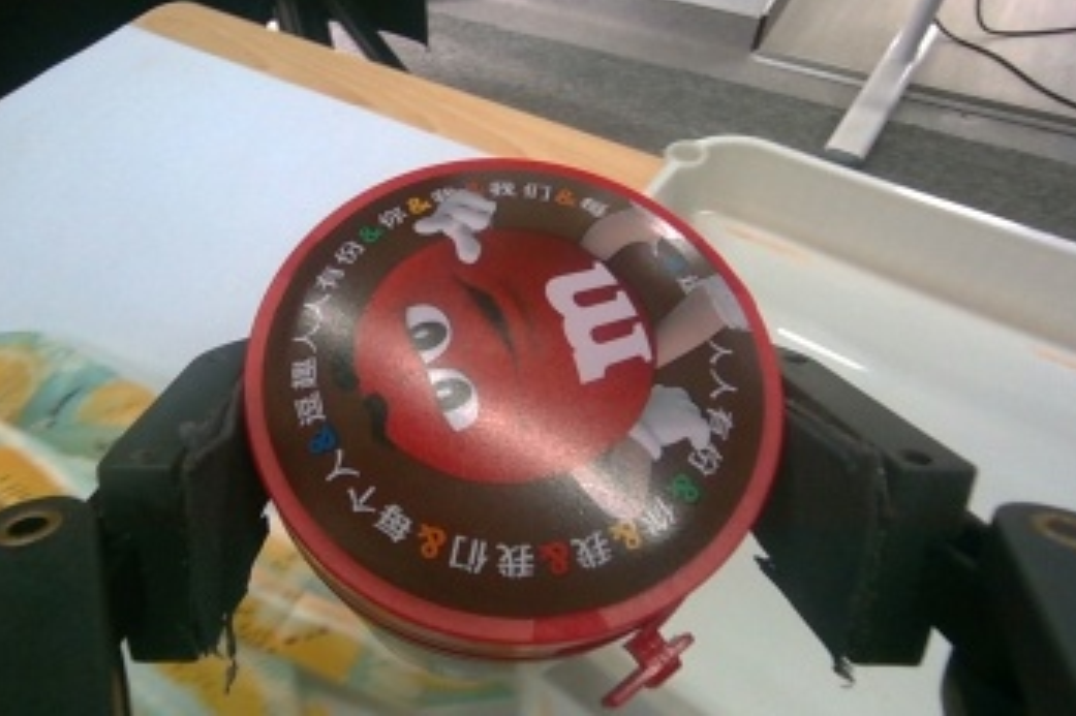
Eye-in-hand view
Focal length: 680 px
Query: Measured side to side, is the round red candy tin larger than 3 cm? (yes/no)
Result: yes
